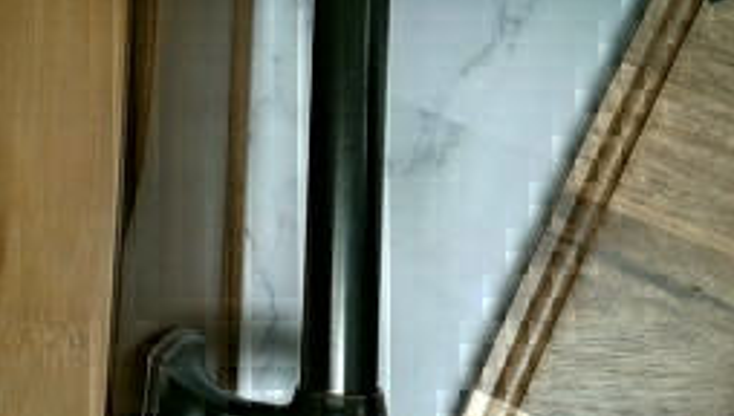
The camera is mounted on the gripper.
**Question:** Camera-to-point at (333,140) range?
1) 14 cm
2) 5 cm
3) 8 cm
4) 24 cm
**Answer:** 4) 24 cm

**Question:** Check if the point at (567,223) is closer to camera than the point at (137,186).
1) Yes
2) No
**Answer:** 2) No

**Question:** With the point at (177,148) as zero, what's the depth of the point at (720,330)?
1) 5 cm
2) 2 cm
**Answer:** 1) 5 cm

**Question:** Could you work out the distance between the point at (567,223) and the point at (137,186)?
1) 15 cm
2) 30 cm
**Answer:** 1) 15 cm

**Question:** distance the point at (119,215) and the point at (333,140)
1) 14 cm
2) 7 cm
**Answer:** 2) 7 cm

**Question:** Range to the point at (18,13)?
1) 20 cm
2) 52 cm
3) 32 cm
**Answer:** 1) 20 cm

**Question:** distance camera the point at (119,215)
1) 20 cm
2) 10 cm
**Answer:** 1) 20 cm

